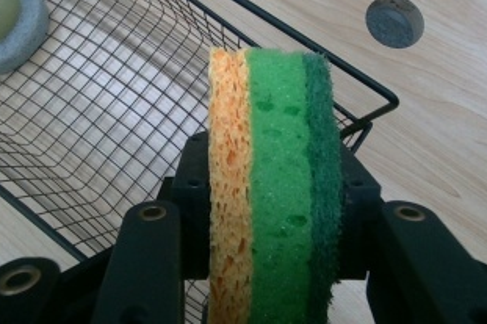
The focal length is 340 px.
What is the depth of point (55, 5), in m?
0.276
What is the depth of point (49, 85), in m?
0.261
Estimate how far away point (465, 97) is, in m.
0.272
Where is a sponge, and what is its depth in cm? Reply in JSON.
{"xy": [277, 129], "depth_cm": 7.3}
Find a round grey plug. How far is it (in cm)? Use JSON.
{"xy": [393, 21], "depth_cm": 29.9}
